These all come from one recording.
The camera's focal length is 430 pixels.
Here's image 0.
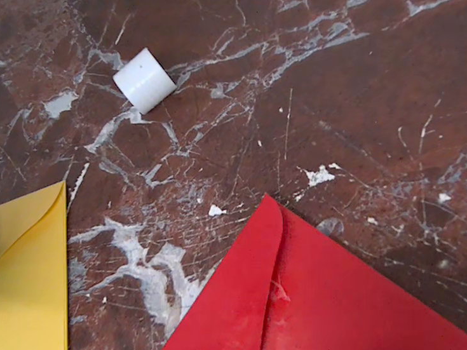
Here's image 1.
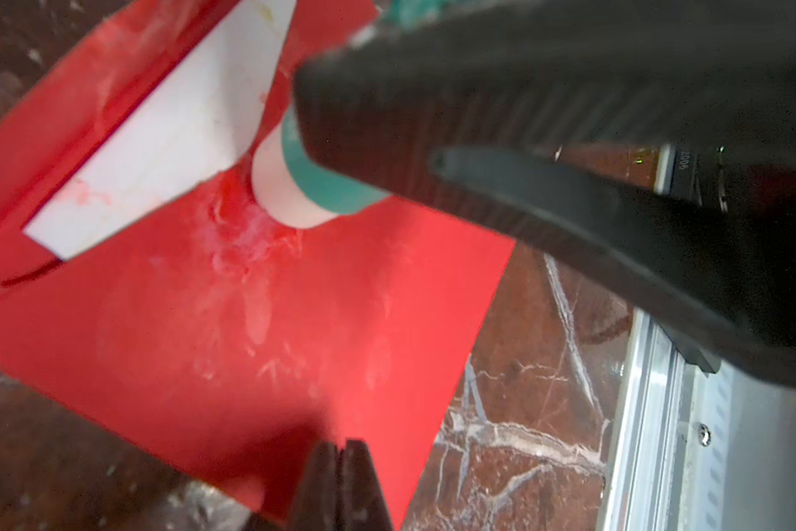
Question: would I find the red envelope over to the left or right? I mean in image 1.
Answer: left

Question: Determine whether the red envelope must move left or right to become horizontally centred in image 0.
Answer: left

